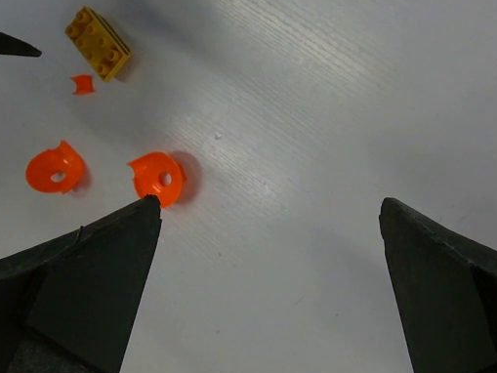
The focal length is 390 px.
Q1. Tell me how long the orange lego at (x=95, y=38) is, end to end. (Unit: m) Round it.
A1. 0.06 meters

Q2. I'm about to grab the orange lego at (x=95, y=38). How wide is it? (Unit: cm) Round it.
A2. 3 centimeters

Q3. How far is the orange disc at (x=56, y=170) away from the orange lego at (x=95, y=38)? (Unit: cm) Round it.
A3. 13 centimeters

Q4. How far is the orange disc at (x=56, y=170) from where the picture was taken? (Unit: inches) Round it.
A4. 14 inches

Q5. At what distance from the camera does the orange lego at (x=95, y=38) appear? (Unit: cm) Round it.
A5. 33 centimeters

